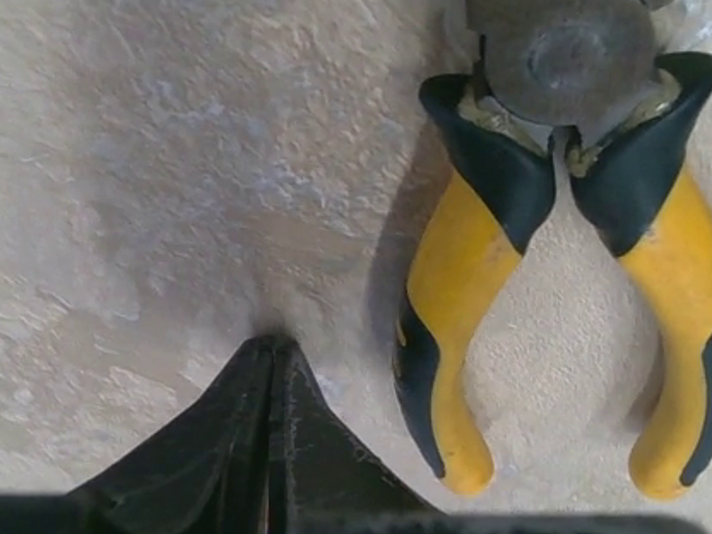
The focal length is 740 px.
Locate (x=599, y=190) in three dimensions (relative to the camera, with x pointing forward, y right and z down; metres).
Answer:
(0.091, 0.030, -0.009)

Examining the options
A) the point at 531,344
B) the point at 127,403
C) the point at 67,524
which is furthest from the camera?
the point at 127,403

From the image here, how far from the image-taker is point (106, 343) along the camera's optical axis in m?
0.152

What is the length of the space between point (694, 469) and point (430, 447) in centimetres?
4.7

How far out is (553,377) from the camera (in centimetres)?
14.7

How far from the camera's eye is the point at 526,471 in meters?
0.176

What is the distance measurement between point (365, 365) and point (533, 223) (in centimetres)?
6.1

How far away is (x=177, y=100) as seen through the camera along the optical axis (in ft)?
0.343

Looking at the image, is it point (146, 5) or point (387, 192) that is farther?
point (387, 192)

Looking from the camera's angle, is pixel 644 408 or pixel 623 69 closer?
pixel 623 69

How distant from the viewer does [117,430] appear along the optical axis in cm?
17.9

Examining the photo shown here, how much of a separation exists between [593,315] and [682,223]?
39 mm

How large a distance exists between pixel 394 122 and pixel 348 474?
1.94 inches

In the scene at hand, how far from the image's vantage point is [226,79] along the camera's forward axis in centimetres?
10.1

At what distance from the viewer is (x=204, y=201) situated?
119 millimetres

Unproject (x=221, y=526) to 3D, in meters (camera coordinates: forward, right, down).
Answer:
(0.068, -0.013, 0.024)

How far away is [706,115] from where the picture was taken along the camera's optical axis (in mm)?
100

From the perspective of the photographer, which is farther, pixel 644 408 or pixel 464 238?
pixel 644 408

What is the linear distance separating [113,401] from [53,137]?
77 mm

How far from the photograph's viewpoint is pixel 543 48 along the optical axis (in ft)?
0.258

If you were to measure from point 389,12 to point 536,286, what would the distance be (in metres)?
0.057

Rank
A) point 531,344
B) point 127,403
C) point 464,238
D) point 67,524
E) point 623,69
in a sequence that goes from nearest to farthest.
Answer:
point 67,524 → point 623,69 → point 464,238 → point 531,344 → point 127,403

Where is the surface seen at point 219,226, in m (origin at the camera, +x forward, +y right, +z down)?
(0.124, -0.023, -0.007)
